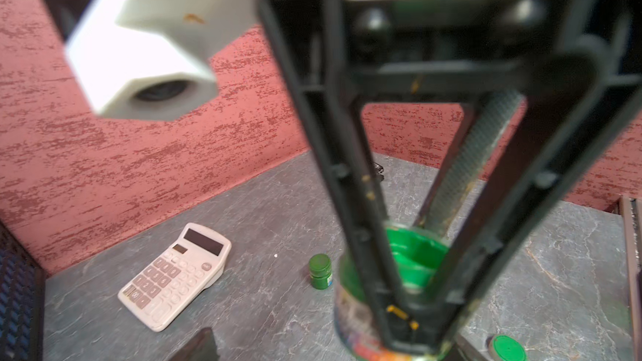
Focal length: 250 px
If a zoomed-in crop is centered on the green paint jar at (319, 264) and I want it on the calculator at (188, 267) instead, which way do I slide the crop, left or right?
left
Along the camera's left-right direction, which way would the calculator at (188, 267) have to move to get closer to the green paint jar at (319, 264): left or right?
right
